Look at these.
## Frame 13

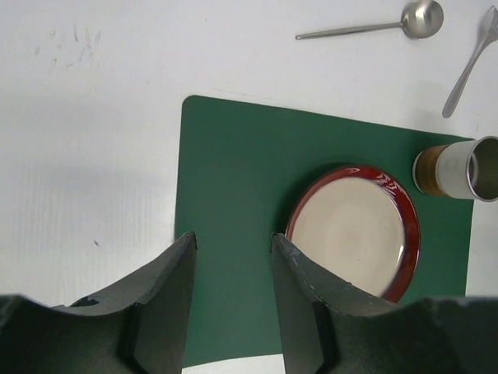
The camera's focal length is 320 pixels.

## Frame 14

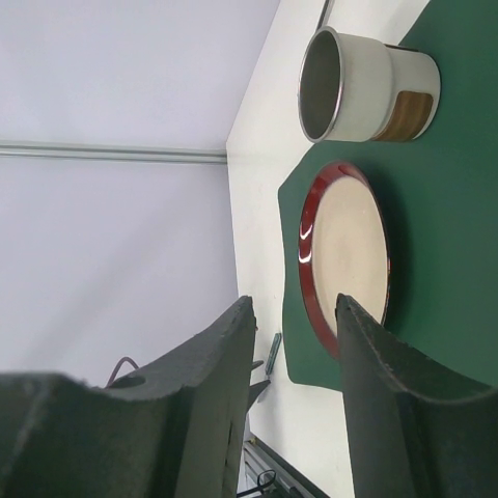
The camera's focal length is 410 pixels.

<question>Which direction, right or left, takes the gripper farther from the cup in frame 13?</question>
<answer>left</answer>
